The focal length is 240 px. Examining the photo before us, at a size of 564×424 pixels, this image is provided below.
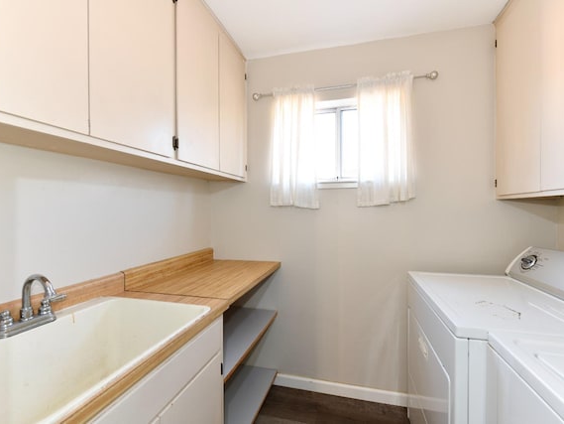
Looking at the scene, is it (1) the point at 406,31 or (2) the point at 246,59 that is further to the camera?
(2) the point at 246,59

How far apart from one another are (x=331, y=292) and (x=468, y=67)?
6.10 ft

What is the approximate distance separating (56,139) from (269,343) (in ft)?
6.11

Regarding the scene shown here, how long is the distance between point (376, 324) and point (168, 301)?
145cm

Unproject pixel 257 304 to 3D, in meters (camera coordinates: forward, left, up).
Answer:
(2.02, 0.20, -0.76)

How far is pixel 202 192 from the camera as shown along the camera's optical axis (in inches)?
80.5

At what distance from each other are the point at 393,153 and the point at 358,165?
25 centimetres

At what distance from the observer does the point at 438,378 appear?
40.7 inches

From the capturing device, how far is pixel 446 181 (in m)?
1.66

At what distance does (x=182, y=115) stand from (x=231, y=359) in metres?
1.30

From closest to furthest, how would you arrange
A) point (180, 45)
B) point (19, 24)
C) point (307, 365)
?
point (19, 24) → point (180, 45) → point (307, 365)

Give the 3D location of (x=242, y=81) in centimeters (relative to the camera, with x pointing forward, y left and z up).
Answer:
(199, 31, 105)

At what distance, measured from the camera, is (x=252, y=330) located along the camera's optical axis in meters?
1.63

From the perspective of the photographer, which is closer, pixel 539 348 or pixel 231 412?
pixel 539 348

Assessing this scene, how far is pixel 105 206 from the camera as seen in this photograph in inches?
49.9

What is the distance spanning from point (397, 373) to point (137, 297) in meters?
1.81

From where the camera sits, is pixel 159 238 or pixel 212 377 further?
pixel 159 238

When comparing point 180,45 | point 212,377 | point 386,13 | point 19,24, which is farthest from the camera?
point 386,13

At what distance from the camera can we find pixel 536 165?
3.94 feet

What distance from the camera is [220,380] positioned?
3.58 ft

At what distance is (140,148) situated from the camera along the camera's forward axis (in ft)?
3.54

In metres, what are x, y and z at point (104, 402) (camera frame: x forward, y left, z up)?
(0.56, 0.40, -0.43)

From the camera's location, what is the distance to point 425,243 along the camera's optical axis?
1.69m
